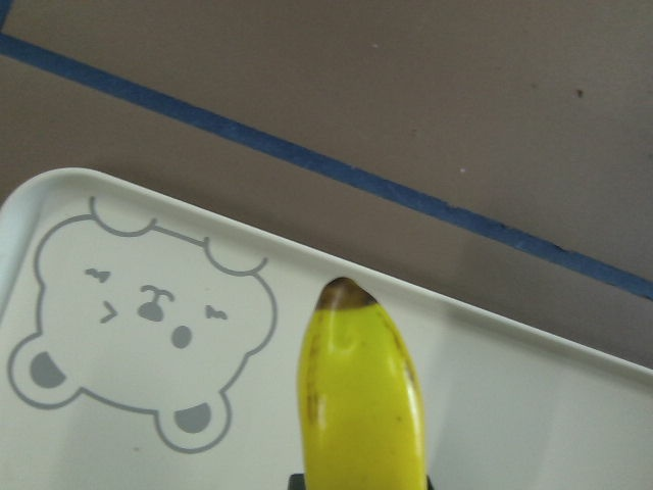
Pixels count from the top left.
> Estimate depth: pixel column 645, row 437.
roughly 247 mm
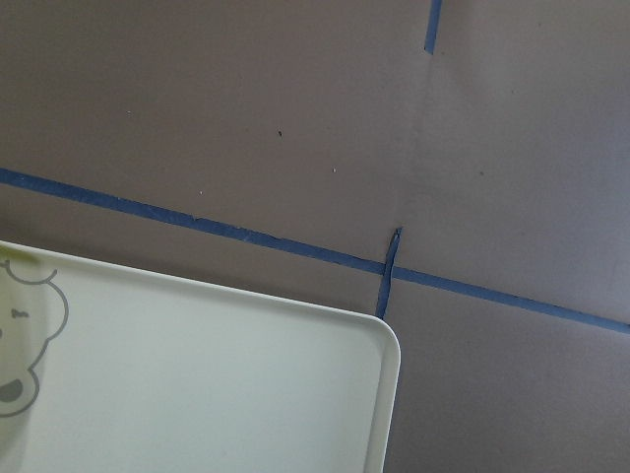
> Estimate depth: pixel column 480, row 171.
roughly 432 mm
